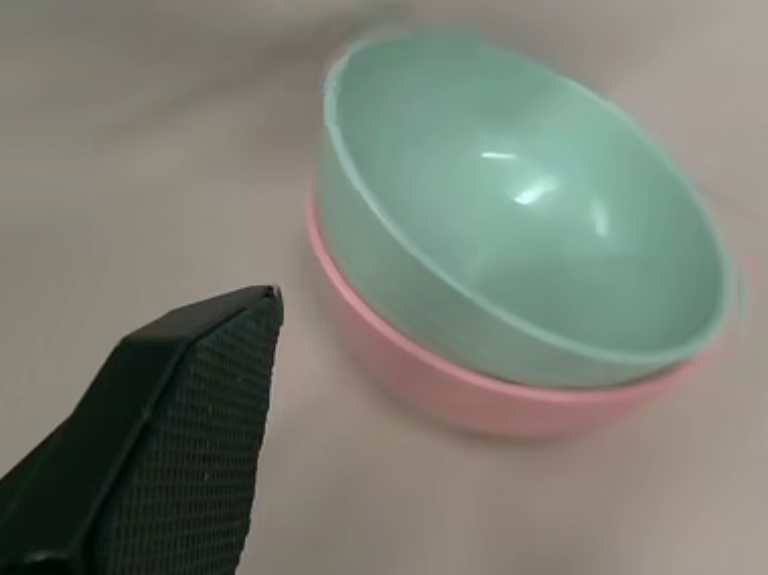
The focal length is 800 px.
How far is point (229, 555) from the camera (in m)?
0.082
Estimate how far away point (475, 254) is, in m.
0.281
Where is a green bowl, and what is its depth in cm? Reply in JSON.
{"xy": [507, 217], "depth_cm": 29.2}
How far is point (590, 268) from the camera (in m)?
0.278
